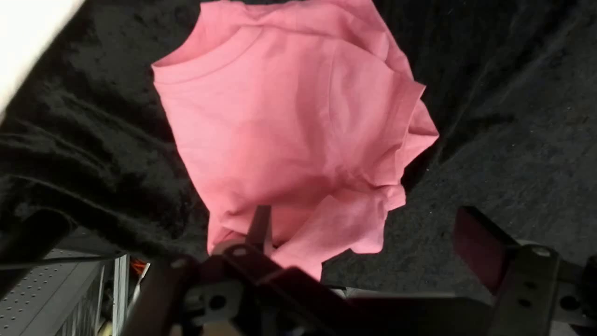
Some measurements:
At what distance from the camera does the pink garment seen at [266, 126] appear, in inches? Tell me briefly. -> Relative to the camera, the pink garment seen at [266, 126] sits at a depth of 9.5in.
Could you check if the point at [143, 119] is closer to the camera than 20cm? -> No
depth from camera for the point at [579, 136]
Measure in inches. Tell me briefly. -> The point at [579, 136] has a depth from the camera of 11.7in.
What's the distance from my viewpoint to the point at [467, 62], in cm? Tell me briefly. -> The point at [467, 62] has a depth from the camera of 26.5cm.
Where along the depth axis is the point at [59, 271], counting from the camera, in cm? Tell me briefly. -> The point at [59, 271] appears at a camera distance of 95.1cm.
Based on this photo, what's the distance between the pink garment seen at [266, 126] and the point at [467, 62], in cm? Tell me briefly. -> The straight-line distance between the pink garment seen at [266, 126] and the point at [467, 62] is 16.4cm.
